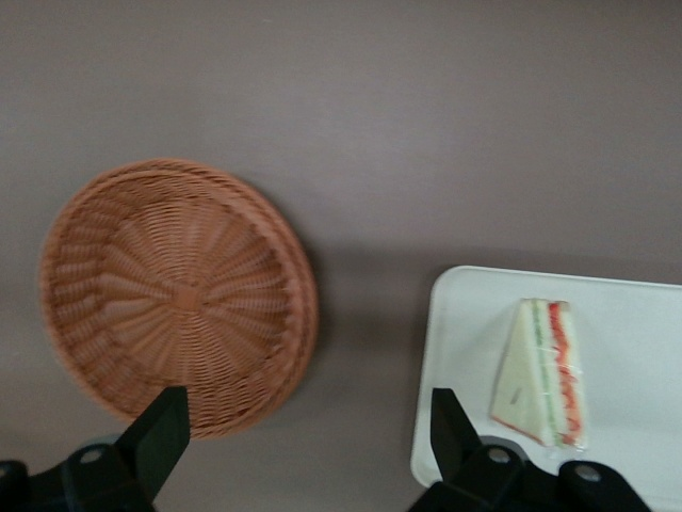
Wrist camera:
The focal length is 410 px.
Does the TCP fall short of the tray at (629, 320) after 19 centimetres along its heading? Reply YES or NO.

YES

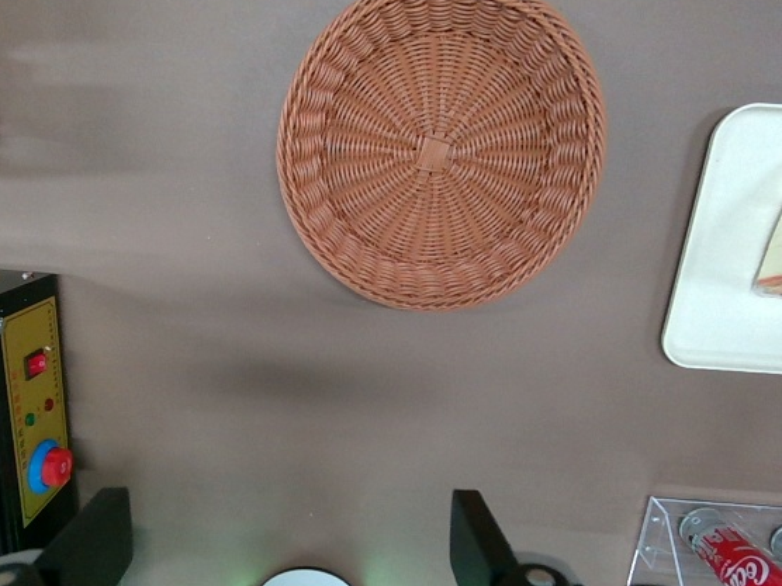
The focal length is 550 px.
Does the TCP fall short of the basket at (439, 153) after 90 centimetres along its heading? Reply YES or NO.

NO

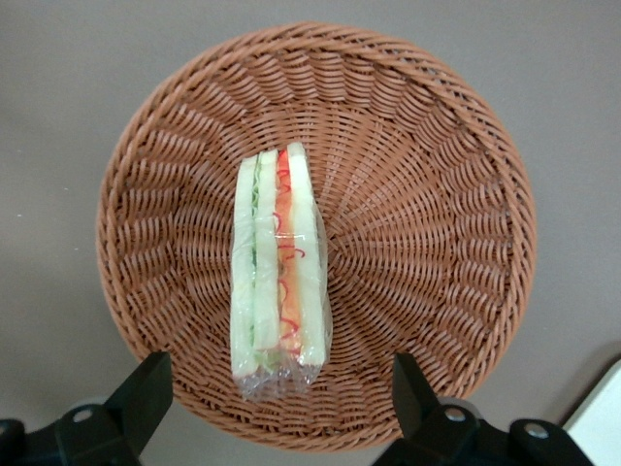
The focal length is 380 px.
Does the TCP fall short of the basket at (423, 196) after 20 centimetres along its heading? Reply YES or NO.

NO

